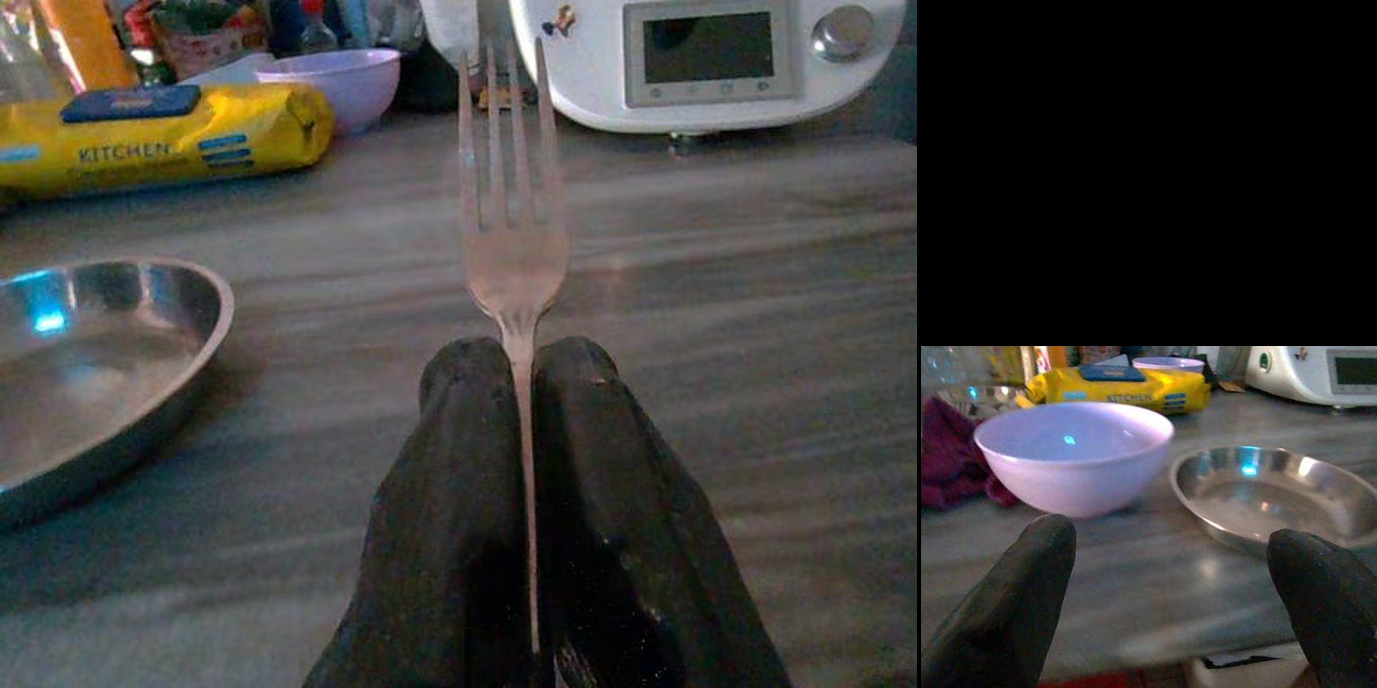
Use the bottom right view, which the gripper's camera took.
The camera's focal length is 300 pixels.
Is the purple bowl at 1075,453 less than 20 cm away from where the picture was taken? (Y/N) N.
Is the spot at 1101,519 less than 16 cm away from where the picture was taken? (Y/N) N.
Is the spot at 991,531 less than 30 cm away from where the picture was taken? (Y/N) Y.
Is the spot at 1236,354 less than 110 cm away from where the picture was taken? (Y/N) Y.
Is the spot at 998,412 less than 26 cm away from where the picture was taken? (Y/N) N.
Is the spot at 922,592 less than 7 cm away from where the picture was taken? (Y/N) N.
